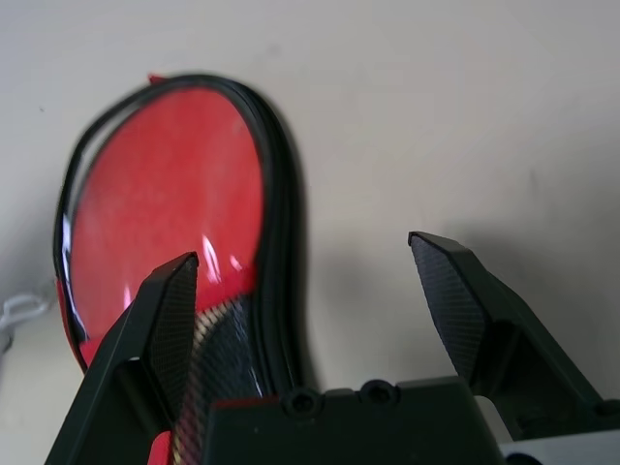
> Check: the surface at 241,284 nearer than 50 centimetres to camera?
Yep
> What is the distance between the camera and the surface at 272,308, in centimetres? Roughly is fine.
19
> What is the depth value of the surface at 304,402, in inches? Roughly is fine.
3
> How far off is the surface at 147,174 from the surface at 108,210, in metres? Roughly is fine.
0.04
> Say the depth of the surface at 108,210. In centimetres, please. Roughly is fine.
25
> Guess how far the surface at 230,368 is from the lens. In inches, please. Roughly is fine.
7
